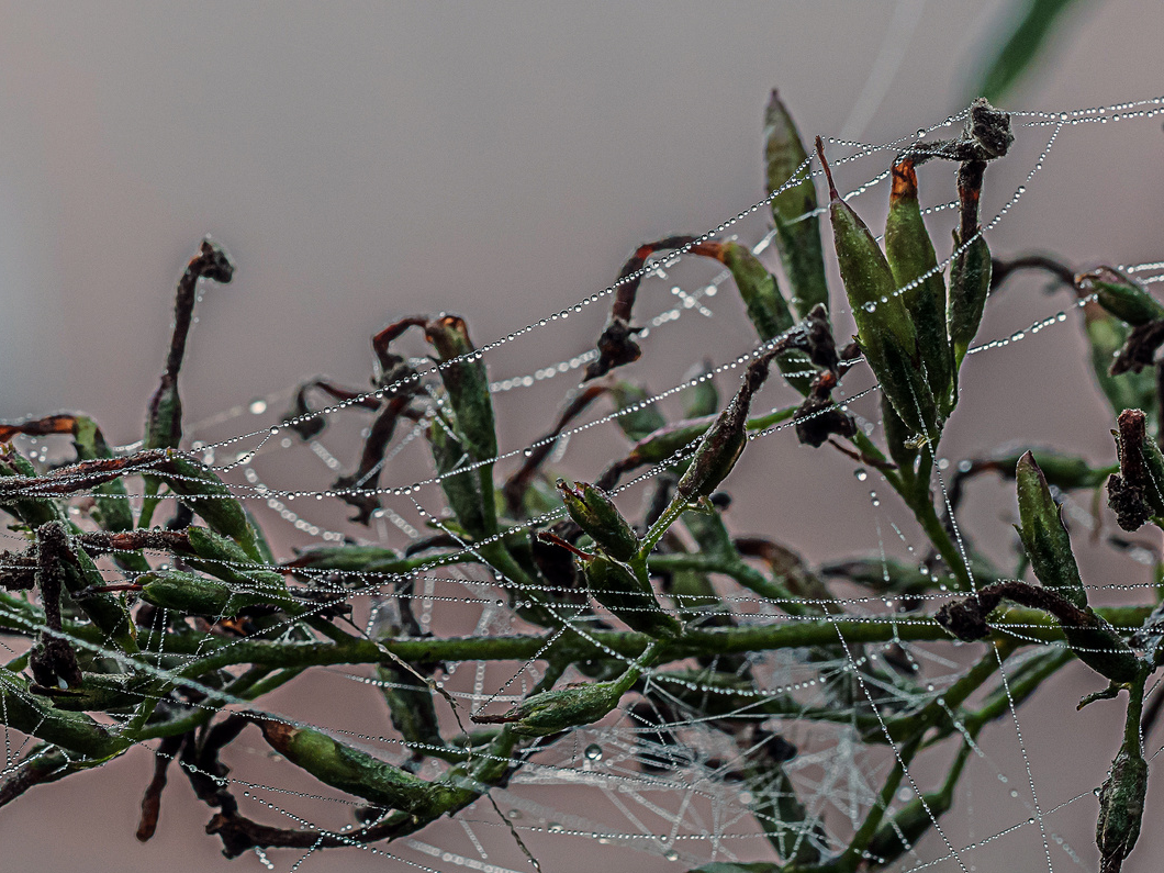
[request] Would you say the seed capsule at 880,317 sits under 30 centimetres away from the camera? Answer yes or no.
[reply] yes
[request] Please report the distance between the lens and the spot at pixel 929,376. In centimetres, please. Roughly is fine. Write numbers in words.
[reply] twelve centimetres
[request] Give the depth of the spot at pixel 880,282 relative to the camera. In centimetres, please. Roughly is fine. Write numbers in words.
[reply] eleven centimetres
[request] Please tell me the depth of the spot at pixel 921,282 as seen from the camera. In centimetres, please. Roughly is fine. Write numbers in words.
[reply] eleven centimetres
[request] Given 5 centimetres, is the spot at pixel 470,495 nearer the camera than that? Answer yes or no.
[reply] no
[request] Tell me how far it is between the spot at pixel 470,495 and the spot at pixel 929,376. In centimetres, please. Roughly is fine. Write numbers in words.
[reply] three centimetres
